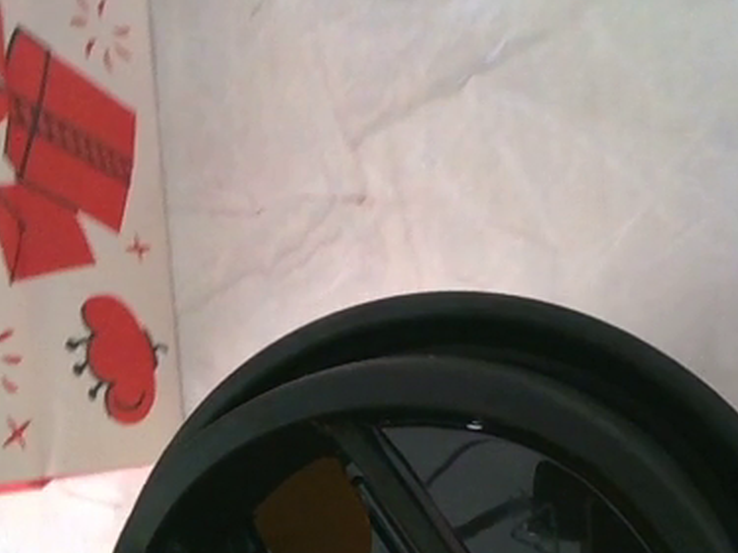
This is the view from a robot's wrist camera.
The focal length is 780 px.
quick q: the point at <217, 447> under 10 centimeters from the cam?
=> Yep
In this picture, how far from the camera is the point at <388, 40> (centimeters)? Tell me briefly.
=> The depth of the point at <388, 40> is 23.3 centimeters.
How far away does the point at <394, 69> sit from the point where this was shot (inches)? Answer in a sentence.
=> Seen from the camera, the point at <394, 69> lies at a depth of 9.1 inches.
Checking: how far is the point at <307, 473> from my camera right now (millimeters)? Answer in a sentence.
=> Seen from the camera, the point at <307, 473> lies at a depth of 82 millimeters.
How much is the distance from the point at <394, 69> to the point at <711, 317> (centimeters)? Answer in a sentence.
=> The segment joining the point at <394, 69> and the point at <711, 317> has a length of 11.4 centimeters.
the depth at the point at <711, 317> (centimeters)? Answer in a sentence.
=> In camera coordinates, the point at <711, 317> has a depth of 17.7 centimeters.
